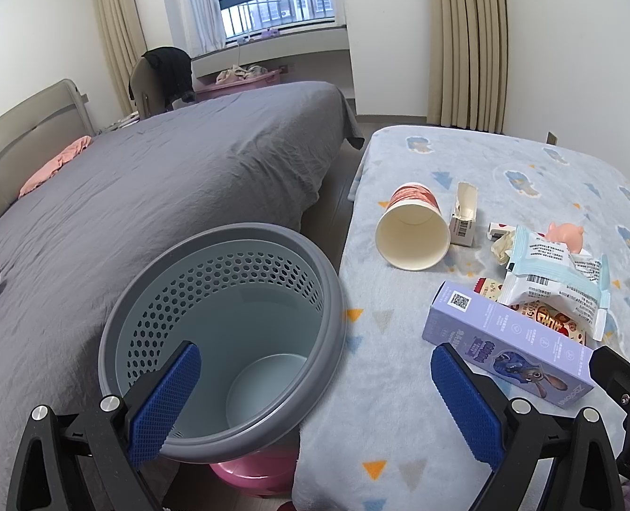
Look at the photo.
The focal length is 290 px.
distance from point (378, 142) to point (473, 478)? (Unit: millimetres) Around 552 millimetres, point to point.
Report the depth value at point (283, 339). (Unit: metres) The camera is 0.452 metres from point (283, 339).
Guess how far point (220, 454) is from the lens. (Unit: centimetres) Close to 15.5 centimetres.
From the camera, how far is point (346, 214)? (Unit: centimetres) About 113.9 centimetres.
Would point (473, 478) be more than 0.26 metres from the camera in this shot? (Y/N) N
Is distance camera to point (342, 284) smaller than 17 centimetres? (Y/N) N
